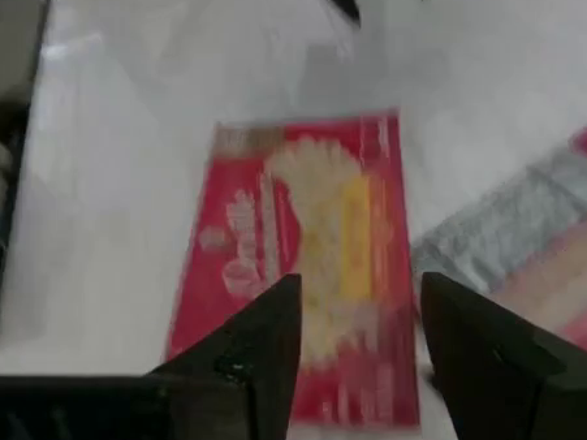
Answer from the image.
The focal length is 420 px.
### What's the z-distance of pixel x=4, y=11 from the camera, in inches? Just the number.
16.3

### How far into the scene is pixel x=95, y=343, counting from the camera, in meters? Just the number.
0.210

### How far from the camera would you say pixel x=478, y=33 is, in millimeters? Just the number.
264

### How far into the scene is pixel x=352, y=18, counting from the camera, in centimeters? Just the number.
22.6

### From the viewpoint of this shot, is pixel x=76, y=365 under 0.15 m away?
No.

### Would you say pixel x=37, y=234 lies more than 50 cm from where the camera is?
No.

